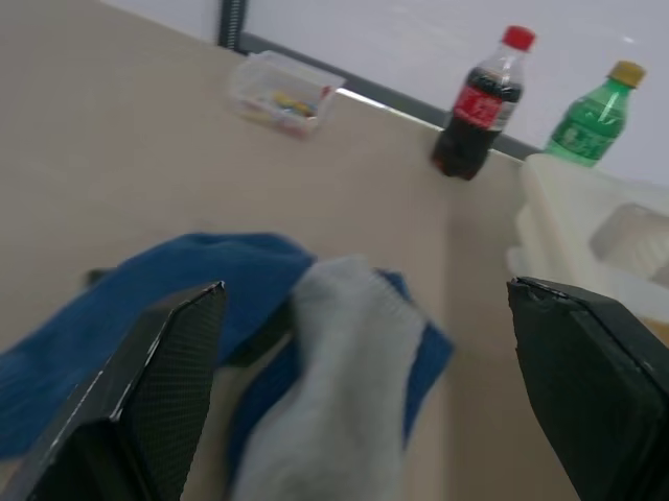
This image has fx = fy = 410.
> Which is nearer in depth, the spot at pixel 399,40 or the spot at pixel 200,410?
the spot at pixel 200,410
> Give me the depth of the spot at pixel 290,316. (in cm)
about 21.8 cm
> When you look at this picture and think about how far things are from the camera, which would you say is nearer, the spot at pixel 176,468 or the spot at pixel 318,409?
the spot at pixel 176,468
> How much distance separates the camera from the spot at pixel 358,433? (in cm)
about 17.7 cm
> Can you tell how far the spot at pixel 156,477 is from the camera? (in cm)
about 6.3 cm
